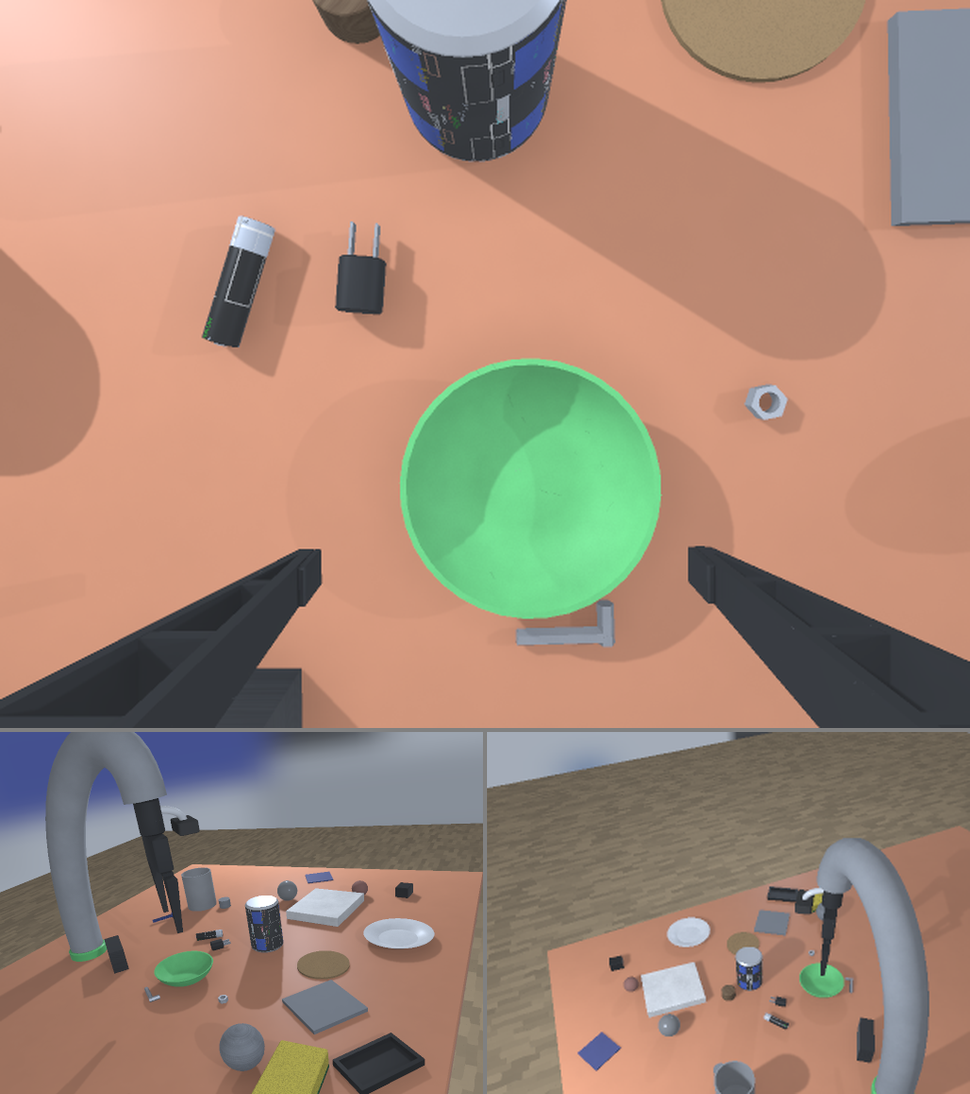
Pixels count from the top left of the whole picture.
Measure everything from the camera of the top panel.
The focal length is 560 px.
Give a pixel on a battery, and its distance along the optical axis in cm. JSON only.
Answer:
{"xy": [238, 282], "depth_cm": 28.0}

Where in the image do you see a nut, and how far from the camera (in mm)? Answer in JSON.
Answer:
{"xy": [775, 406], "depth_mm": 285}

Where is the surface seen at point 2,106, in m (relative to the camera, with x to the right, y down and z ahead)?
(-0.260, -0.138, 0.299)

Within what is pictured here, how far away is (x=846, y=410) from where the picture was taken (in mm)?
289

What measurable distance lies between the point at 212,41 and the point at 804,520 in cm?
40.1

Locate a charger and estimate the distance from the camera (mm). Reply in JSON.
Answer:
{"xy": [361, 278], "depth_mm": 275}

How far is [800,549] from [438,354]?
0.215 metres

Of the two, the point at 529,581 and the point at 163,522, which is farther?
the point at 163,522

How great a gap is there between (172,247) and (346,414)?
0.130m

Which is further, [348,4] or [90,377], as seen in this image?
[90,377]

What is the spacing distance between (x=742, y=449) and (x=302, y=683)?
0.869ft

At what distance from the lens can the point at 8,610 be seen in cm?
30.3

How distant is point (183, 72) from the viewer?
296mm

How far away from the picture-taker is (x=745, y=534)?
29.2 cm

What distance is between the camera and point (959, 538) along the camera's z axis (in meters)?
0.289

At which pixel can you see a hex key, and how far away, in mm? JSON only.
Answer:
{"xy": [575, 633], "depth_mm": 288}

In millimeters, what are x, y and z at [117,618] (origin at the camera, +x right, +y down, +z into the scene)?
(-199, 138, 301)

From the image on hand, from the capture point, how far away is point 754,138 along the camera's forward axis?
0.289 meters

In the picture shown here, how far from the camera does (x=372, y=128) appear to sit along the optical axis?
294mm

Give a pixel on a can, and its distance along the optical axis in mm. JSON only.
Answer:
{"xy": [472, 69], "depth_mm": 196}

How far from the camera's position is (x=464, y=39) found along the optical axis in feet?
0.601

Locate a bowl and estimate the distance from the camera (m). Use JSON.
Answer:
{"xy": [531, 489], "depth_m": 0.290}
